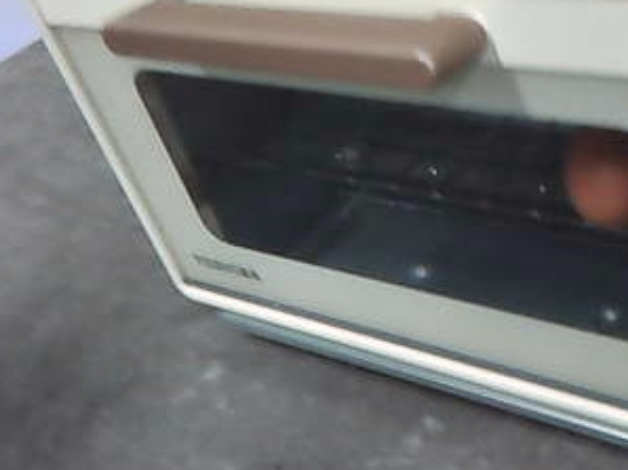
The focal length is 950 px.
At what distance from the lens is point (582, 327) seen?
1.079 feet

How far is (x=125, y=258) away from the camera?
0.59m

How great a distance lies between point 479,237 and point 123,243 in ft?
0.78

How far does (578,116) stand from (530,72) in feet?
0.06

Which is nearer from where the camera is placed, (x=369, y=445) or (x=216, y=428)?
(x=369, y=445)

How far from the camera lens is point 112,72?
406mm

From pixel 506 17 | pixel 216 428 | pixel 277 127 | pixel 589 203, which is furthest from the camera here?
pixel 277 127

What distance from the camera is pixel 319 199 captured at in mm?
511

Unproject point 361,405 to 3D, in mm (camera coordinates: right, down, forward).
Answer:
(21, 77, 427)

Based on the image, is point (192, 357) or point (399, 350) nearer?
point (399, 350)

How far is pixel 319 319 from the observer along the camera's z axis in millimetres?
438

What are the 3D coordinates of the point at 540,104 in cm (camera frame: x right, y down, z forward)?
(6.6, -3.8, 27.3)

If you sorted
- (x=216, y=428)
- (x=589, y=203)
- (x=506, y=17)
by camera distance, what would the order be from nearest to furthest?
(x=506, y=17) → (x=589, y=203) → (x=216, y=428)

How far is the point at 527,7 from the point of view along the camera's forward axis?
0.25 m

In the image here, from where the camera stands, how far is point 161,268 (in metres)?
0.57

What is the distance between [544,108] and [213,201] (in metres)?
0.21

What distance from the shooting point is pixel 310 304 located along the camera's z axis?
0.43m

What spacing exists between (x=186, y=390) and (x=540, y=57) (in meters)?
0.28

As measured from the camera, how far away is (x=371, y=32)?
270mm

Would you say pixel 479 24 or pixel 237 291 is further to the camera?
pixel 237 291

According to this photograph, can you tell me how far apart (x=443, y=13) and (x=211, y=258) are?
0.721 ft

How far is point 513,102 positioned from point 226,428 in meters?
0.23

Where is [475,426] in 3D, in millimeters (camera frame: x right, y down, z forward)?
(67, 81, 395)
